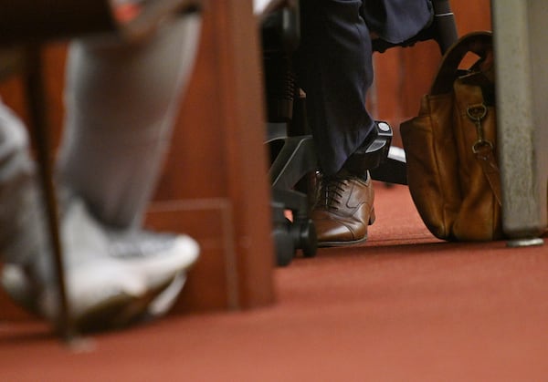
Operator: Measure the tan leather bag at x=457, y=147 for me, longest side. No need to be exact.
Robot: 0.4 m
Operator: I need the length of the black chair leg at x=47, y=177. No need to be exact.
Robot: 0.4 m
Operator: Do you know how wide the brown leather dress shoe at x=343, y=210 is? No need to be exact.
Robot: 0.1 m
Operator: Please identify which of the tan leather bag at x=457, y=147 and the black chair leg at x=47, y=177 is nearest the camera.
Robot: the black chair leg
